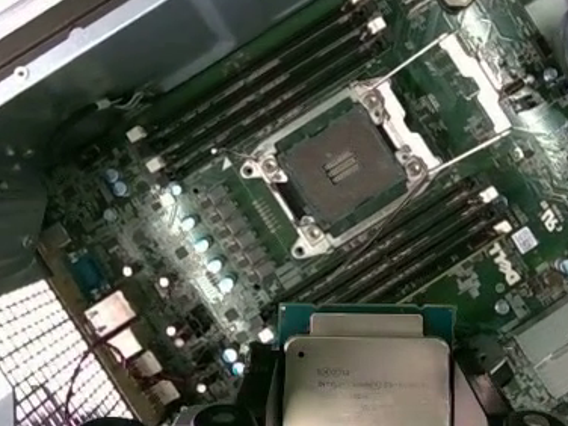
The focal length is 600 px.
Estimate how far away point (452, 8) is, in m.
0.351
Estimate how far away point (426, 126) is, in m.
0.354
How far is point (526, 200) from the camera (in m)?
0.355
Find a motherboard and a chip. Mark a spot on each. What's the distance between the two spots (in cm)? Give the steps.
Motherboard: pixel (392, 150), depth: about 35.0 cm
Chip: pixel (342, 166), depth: about 35.0 cm
Offset in the image plane: about 3.1 cm
Depth offset = 35.0 - 35.0 = 0.0 cm
Distance = sqrt(offset in the image plane^2 + depth offset^2) = sqrt(3.1^2 + 0.0^2) = 3.1 cm
